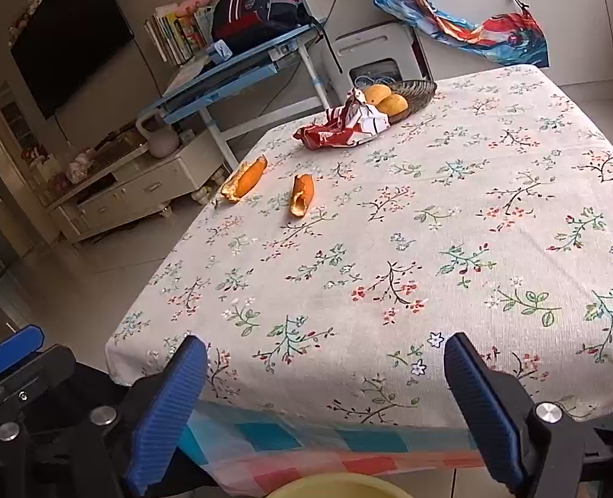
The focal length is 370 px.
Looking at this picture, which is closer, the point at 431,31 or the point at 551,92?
the point at 551,92

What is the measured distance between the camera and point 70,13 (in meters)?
1.502

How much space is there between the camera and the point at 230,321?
0.279 m

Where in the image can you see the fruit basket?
(415, 92)

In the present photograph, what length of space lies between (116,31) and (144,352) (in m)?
2.023

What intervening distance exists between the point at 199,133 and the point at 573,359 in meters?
1.847

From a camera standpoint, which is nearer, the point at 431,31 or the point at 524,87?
the point at 524,87

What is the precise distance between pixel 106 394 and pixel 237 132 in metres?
1.524

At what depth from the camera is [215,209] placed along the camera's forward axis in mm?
477

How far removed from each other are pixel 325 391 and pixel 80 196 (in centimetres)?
253.0

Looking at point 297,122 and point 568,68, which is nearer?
point 297,122

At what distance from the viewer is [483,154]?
0.312 meters

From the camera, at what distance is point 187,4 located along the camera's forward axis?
1.383 meters

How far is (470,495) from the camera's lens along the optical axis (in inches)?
16.34

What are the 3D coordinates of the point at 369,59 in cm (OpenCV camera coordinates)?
(23.5, -72.5, 124.9)

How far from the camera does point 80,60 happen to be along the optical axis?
5.655 ft

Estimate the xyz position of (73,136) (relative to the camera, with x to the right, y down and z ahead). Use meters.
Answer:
(-1.750, -0.829, 2.226)

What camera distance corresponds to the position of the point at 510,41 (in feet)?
3.206
